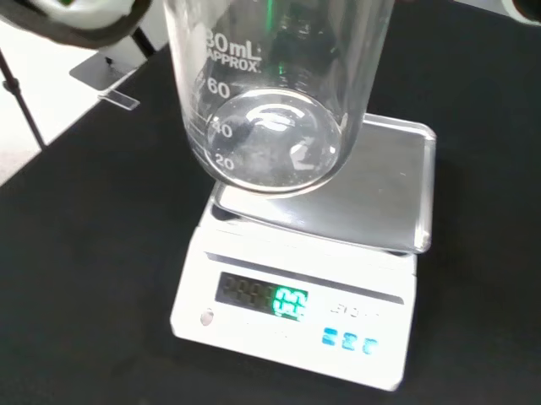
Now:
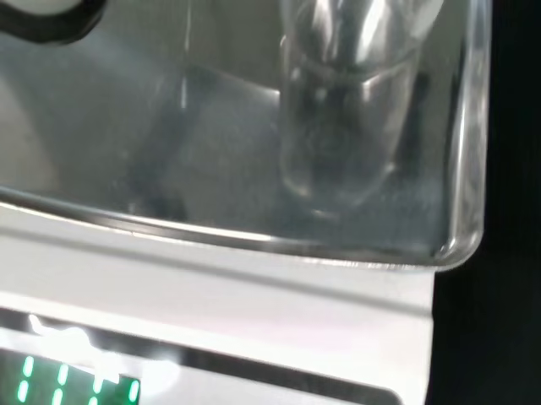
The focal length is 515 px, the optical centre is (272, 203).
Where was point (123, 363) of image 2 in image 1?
[299, 285]
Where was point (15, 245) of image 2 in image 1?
[253, 241]
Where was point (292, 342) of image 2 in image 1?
[363, 281]
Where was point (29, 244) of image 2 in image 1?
[258, 241]
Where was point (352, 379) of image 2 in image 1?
[387, 295]
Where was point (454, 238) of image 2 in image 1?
[424, 245]
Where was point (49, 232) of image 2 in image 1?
[266, 237]
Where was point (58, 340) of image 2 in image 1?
[273, 276]
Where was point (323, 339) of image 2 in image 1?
[375, 281]
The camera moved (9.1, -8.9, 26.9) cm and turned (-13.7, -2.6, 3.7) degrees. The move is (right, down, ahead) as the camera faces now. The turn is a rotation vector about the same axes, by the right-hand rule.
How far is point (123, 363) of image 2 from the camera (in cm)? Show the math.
Match in image 1: (299, 285)
Lens distortion: small
With the camera's turn undone = (299, 285) rotated by (13.7, 2.6, -3.7) degrees = (323, 159)
Parallax in y = 159 - 363 = -204 px
Pixels from centre = 159 - 203 = -44 px
Depth = (focal length · move down - pixels from centre · move ahead) / parallax = (515 · (-8.9) - (-44) · 26.9) / (-204) = (-4583.5 - (-1183.6)) / (-204) = -3399.9 / (-204) = 16.7 cm
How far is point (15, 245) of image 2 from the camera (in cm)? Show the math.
Match in image 1: (253, 241)
Lens distortion: small
With the camera's turn undone = (253, 241) rotated by (13.7, 2.6, -3.7) degrees = (275, 117)
Parallax in x = 275 - 15 = 260 px
Pixels from centre = 275 - 272 = 3 px
Depth = (focal length · move right - pixels from centre · move ahead) / parallax = (515 · 9.1 - 3 · 26.9) / 260 = (4686.5 - 80.7) / 260 = 4605.8 / 260 = 17.7 cm
